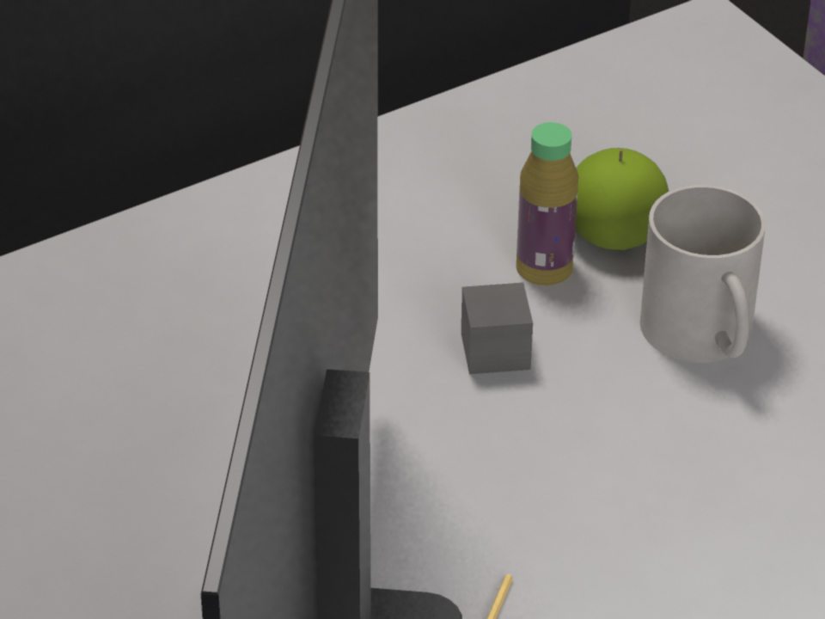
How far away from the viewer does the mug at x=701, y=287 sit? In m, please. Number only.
1.8
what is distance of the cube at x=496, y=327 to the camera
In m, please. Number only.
1.8
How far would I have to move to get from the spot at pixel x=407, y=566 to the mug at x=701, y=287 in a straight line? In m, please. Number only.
0.3
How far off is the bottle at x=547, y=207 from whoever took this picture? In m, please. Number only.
1.9
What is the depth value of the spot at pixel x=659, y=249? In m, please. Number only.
1.8
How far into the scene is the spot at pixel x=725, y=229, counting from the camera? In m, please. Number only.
1.9
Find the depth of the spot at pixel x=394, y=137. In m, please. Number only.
2.1
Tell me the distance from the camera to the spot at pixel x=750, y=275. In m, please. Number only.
1.8
